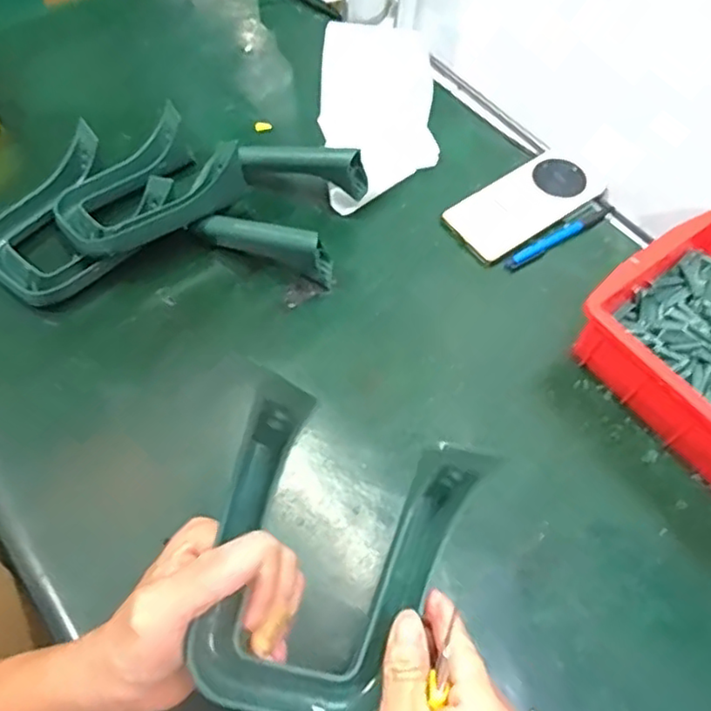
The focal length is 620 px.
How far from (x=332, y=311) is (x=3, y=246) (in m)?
0.308

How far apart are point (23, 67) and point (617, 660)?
2.705ft

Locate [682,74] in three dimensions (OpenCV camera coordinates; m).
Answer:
(0.347, -0.298, 0.661)

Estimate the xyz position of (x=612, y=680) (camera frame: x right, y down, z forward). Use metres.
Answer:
(0.177, 0.223, 0.427)

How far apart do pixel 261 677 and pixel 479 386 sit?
11.95 inches

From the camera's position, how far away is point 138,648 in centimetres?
28.1

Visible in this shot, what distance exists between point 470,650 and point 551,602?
179 millimetres

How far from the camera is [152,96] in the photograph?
700 millimetres

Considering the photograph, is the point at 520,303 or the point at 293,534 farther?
the point at 520,303

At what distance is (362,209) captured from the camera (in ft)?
2.095

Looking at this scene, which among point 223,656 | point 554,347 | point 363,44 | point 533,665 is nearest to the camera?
point 223,656

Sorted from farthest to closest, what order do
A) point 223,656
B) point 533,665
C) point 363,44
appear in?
1. point 363,44
2. point 533,665
3. point 223,656

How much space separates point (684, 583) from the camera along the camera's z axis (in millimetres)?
461

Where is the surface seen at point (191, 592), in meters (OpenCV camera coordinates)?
(-0.074, 0.107, 0.281)

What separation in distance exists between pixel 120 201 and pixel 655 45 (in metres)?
0.582

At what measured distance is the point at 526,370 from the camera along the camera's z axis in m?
0.550

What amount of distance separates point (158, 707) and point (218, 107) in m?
0.594

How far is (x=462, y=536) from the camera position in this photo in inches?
18.70

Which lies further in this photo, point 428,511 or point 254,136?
point 254,136

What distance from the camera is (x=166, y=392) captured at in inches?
20.74

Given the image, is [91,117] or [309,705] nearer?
[309,705]

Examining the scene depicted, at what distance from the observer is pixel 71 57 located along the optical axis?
2.338 feet

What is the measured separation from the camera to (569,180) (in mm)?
640
